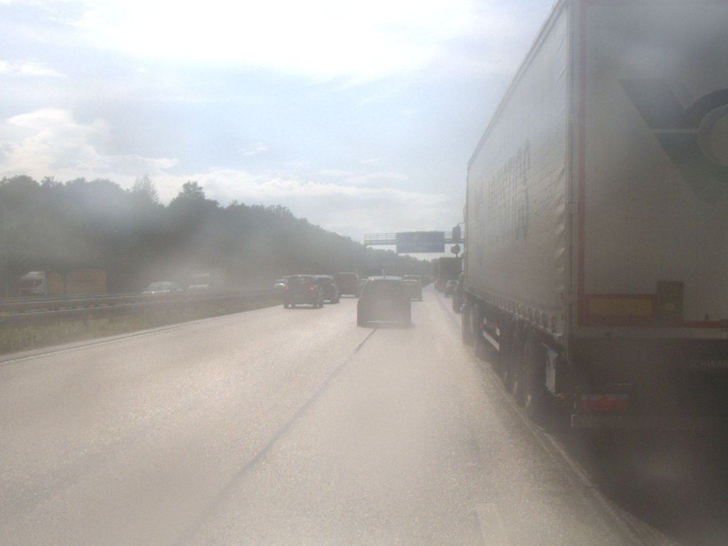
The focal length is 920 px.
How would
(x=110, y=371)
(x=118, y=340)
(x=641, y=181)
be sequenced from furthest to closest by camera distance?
(x=118, y=340)
(x=110, y=371)
(x=641, y=181)

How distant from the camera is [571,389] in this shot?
7.11 m

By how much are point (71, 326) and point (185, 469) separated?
50.9 feet

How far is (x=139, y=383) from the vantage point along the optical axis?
1292 cm

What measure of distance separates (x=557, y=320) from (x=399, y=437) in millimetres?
1989

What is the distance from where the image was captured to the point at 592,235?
23.5 feet

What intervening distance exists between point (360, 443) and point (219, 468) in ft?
5.29

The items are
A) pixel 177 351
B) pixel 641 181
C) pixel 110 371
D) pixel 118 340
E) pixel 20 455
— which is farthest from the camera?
pixel 118 340

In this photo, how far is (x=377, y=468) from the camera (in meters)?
7.34

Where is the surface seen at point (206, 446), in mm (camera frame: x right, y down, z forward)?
(-1407, 1483, 8164)

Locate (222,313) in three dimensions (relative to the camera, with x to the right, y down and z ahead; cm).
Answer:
(-576, 159, 3718)

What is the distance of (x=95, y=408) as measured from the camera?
10.7 metres

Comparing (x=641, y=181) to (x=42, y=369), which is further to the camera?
(x=42, y=369)

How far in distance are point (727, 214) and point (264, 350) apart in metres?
12.8

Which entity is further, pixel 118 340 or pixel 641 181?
pixel 118 340

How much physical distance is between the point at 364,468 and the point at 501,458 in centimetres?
120

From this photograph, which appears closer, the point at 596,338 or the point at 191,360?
the point at 596,338

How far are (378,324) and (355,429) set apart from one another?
20652 mm

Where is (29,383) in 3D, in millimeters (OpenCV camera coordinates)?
(-4759, 1498, 12902)

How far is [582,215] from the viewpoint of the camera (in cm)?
742

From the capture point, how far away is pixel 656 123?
23.5ft

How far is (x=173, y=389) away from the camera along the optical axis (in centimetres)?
1256

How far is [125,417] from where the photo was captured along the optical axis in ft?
32.0
